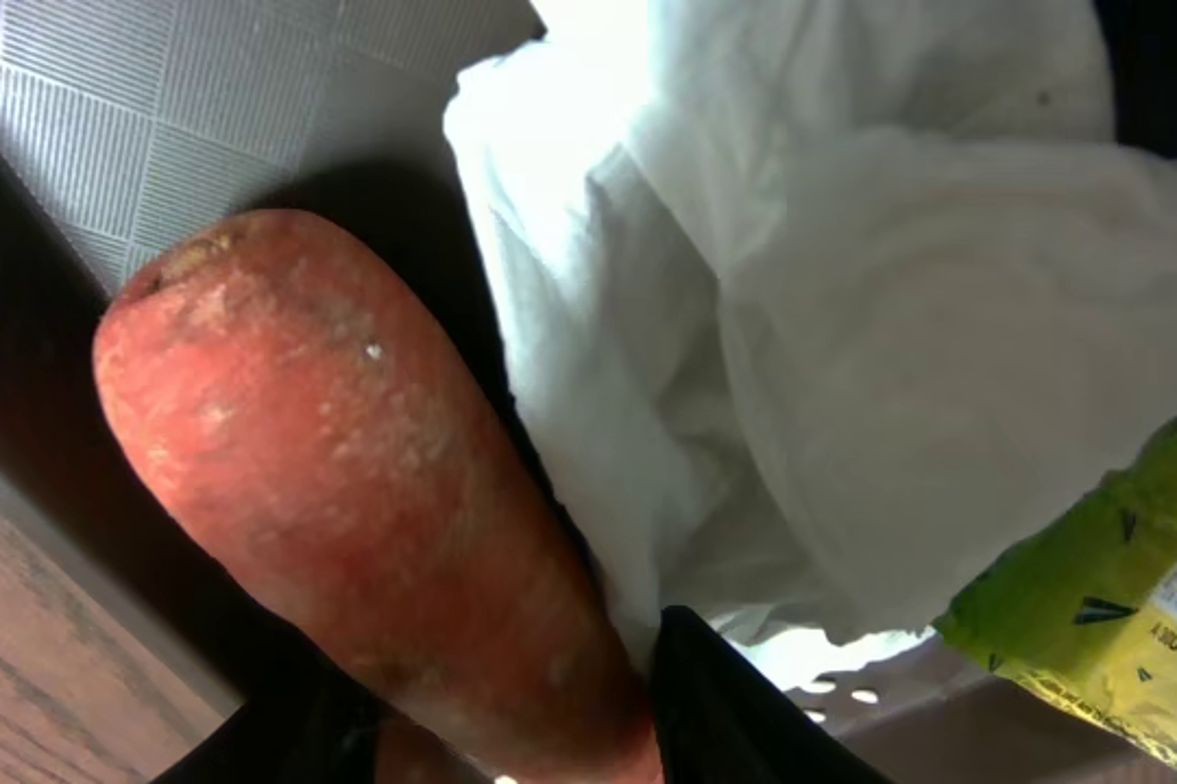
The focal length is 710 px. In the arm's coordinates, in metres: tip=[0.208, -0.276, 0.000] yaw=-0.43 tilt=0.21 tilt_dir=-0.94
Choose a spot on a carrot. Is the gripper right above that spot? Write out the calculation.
Carrot: pixel (306, 425)
Spot straight below the gripper: (505, 643)
Gap right in the image ≈ -0.020 m
Gap up in the image ≈ 0.043 m
Image right, in the arm's axes = (cos(yaw), sin(yaw)) = (cos(-0.43), sin(-0.43)) = (0.909, -0.417)
Image up, in the arm's axes = (-sin(yaw), cos(yaw)) = (0.417, 0.909)
Move = gap right × image right + gap up × image up = -0.020 × (0.909, -0.417) + 0.043 × (0.417, 0.909) = (0.000, 0.047) m
New position = tip + move = (0.208, -0.276) + (0.000, 0.047) = (0.208, -0.229) m
Distance to move = √(0.000² + 0.047²) = 0.047 m
Lined up (within 0.02 m)? 0.047 ≥ 0.02, so no
